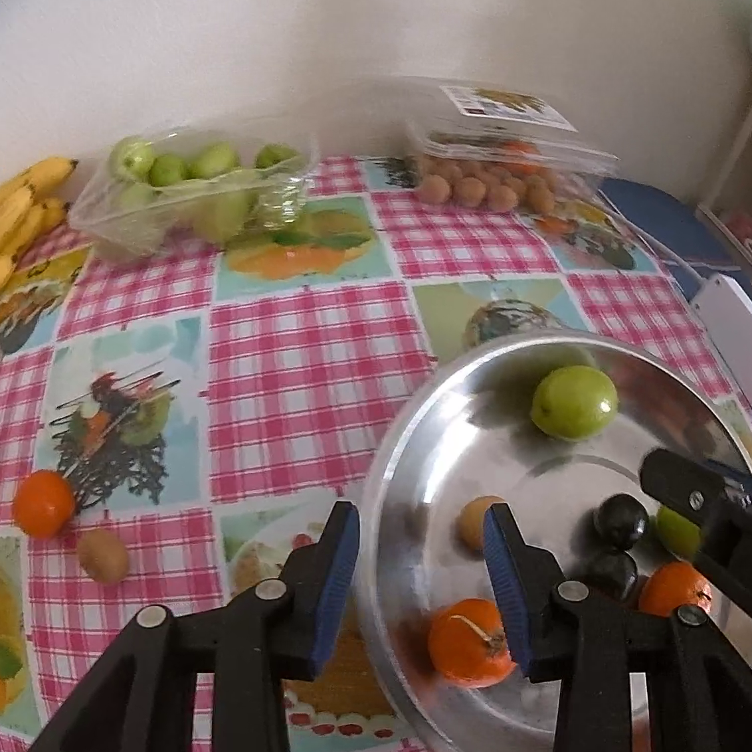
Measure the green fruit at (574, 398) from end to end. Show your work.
Physical size ≈ 3.8 cm
Edge pixels: (574, 365), (574, 440)
Apparent size = 440 - 365 = 75 px
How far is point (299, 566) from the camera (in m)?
0.088
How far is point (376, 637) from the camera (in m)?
0.124
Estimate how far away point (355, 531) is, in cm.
11.2
